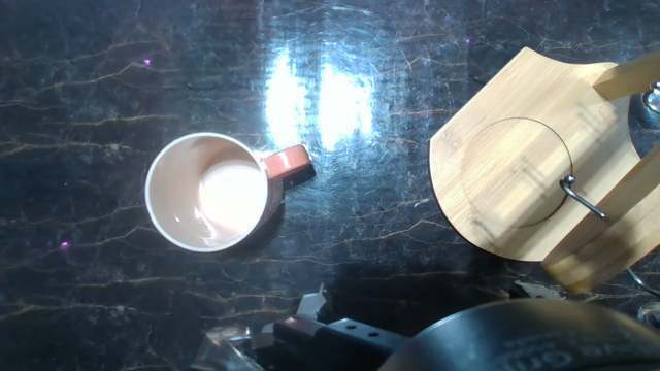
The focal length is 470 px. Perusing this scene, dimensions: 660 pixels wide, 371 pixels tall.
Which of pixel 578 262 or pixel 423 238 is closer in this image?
pixel 578 262

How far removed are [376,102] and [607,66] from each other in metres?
0.206

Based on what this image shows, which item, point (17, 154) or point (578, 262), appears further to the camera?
point (17, 154)

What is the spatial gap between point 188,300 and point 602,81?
40.9cm

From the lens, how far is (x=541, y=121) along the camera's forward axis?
413mm

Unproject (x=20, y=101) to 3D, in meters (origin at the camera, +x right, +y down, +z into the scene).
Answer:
(-0.286, -0.079, 0.422)

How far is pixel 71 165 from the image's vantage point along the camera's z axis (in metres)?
0.423

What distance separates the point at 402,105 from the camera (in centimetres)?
42.1

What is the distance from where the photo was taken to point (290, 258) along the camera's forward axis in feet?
1.393

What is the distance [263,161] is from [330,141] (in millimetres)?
105

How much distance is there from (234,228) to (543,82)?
11.95 inches

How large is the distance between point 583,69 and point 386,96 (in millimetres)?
173

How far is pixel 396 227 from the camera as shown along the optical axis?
16.67 inches

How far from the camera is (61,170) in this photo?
423 millimetres

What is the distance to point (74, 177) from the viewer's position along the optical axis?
1.388 feet

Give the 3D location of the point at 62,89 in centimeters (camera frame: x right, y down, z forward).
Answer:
(-24.6, -8.9, 42.1)

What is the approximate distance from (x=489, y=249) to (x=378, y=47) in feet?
0.675

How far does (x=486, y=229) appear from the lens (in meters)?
0.416

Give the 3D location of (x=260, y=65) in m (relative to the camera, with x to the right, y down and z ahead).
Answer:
(-0.069, -0.111, 0.420)

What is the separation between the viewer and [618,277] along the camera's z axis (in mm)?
425
